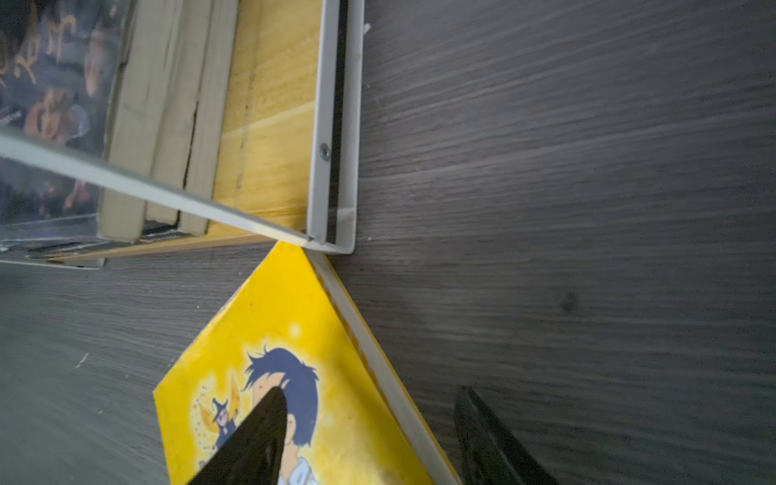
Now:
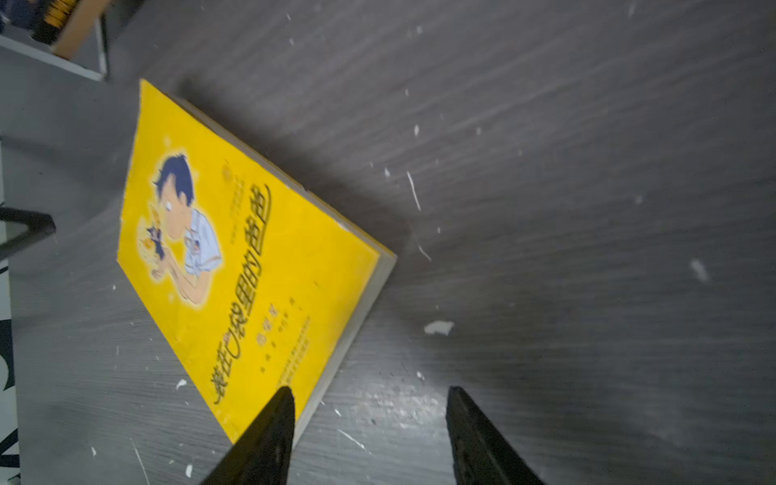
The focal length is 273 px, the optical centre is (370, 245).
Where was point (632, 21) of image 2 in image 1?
out of view
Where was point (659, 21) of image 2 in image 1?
out of view
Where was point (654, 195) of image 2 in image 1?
out of view
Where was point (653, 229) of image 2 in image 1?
out of view
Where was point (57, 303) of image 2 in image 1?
out of view
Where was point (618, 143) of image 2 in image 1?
out of view
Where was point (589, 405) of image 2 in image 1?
out of view
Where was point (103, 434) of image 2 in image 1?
out of view
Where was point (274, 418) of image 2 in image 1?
on the gripper
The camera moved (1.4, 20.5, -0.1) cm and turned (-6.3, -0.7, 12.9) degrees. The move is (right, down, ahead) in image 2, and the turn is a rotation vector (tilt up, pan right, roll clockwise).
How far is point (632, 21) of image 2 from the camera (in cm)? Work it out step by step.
Same point in image 1: out of view, so can't triangulate
Depth ≈ 8.6 cm
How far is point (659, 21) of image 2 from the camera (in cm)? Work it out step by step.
Same point in image 1: out of view, so can't triangulate
Depth ≈ 8.3 cm
